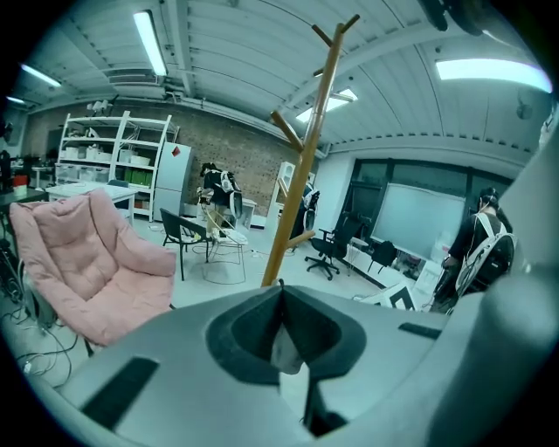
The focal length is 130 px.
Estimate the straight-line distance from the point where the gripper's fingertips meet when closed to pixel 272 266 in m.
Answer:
0.19

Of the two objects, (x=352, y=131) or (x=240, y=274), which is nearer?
(x=240, y=274)

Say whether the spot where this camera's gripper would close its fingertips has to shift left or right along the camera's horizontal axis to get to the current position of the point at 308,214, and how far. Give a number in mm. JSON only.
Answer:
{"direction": "right", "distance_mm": 541}

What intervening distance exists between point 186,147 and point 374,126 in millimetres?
3402

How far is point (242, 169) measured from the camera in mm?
2865

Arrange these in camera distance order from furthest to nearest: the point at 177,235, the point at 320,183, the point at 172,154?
the point at 320,183 > the point at 172,154 > the point at 177,235

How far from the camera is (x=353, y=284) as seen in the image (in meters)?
1.87

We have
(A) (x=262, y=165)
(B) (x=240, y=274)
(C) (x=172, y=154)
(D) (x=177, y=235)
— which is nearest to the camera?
(D) (x=177, y=235)

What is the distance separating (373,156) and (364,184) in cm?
68.3

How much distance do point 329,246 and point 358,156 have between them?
2403mm

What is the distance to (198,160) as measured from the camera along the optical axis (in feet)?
7.85

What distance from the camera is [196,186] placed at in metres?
2.52

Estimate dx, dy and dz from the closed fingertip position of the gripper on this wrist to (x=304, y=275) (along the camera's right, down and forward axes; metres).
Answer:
(0.337, 0.729, 1.724)

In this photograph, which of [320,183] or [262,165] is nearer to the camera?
[262,165]

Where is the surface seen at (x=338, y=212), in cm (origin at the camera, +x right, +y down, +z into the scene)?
(144.0, -24.2, 312.9)

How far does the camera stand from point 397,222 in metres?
2.04

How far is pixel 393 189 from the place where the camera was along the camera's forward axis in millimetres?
2151

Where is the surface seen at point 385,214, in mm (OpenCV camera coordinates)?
(2125, -161, 2257)

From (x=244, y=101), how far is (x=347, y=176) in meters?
2.88

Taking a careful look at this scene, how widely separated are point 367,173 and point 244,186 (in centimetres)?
294.0

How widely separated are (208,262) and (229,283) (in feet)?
1.42

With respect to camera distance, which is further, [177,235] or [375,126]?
[375,126]

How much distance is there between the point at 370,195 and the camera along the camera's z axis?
8.555 ft

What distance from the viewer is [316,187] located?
3.68 m

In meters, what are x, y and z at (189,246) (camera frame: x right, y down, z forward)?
(-1.288, 0.344, 1.617)

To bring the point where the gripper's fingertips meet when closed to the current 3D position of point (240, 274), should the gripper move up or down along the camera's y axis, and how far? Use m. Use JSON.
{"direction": "down", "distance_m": 0.573}

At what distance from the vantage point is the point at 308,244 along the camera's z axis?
3.20m
